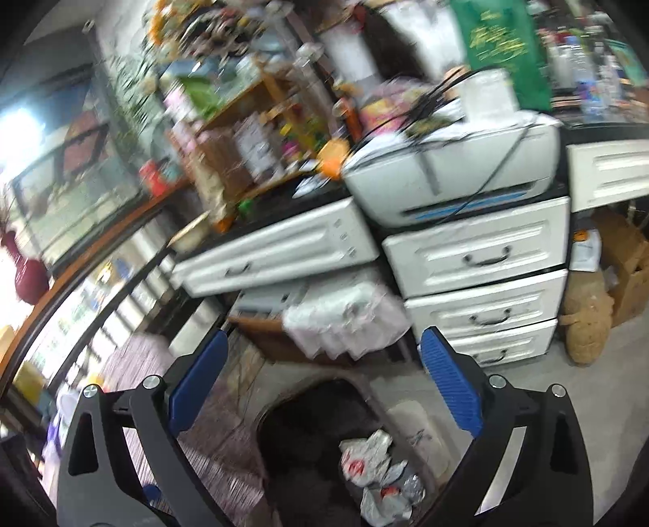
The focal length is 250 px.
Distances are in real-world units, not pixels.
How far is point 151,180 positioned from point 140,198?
0.10m

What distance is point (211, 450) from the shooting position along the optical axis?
0.24 meters

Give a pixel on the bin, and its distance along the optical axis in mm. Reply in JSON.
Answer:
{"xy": [292, 422], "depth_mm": 385}

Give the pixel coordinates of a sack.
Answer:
[588,316]

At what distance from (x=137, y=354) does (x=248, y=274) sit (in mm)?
401

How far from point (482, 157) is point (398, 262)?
0.955ft

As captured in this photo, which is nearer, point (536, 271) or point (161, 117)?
point (536, 271)

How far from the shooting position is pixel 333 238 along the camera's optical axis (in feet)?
1.77

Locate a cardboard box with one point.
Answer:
[625, 264]

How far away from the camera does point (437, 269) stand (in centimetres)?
51.2

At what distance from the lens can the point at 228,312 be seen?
3.407 ft

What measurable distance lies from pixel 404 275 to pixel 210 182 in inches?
22.30

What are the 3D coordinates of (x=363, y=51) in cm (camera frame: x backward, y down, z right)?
(-57.1, -66.7, 11.7)

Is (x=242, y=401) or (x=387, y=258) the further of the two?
(x=242, y=401)

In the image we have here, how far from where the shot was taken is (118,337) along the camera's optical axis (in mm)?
1019

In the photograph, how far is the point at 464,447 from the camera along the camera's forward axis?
49.2cm

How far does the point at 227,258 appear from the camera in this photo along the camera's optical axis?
2.292 ft

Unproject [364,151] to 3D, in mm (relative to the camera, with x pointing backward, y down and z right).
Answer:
(-418, -201, 70)

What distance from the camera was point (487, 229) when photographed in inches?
16.42
